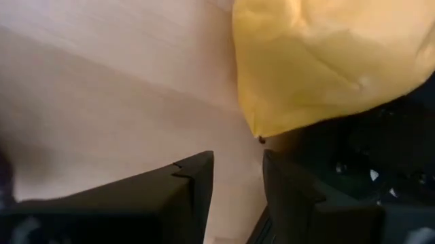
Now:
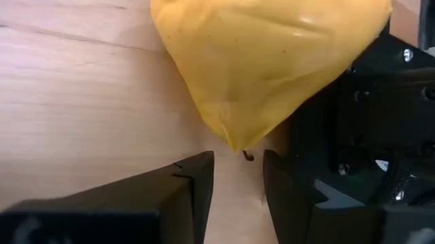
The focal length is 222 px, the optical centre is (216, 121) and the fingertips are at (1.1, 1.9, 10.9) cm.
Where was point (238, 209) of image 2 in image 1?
[240, 166]
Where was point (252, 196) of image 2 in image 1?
[254, 161]
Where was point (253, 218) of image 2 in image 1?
[248, 177]
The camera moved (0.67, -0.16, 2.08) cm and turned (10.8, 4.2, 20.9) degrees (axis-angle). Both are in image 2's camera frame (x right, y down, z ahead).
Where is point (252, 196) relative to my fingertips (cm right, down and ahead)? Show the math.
In image 1: (254, 161)
Lens distortion: small
Corrected for the turn = (254, 161) rotated by (-10.8, -4.2, -20.9) degrees = (259, 190)
Parallax in x = 259 - 252 = 7 px, too small to triangulate
Depth by eye ≈ 12.4 cm
Right of the camera = (x - centre x) × depth / focal length = (252 - 216) × 12.4 / 222 = 2.0 cm
Down from the camera = (y - centre y) × depth / focal length = (196 - 121) × 12.4 / 222 = 4.2 cm
Offset = (right, down, depth) - fingertips = (2.0, 4.2, 12.4) - (1.1, 1.9, 10.9) = (0.9, 2.3, 1.5) cm
Would closing now pinch that exact spot? no
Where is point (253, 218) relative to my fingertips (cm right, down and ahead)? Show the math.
In image 1: (248, 177)
Lens distortion: small, but there's too little parallax to triangulate reliably
Depth by eye ≈ 12.5 cm
Right of the camera = (x - centre x) × depth / focal length = (253 - 216) × 12.5 / 222 = 2.1 cm
Down from the camera = (y - centre y) × depth / focal length = (218 - 121) × 12.5 / 222 = 5.5 cm
Offset = (right, down, depth) - fingertips = (2.1, 5.5, 12.5) - (1.1, 1.9, 10.9) = (1.0, 3.6, 1.6) cm
Would closing now pinch that exact spot? no
